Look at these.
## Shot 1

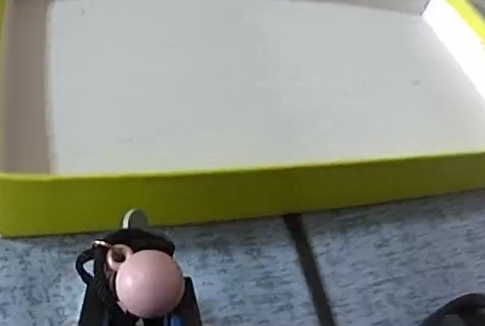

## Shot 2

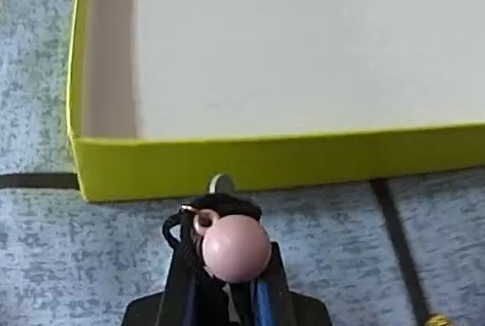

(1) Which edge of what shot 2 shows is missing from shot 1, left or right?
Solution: left
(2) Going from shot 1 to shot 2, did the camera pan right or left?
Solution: left
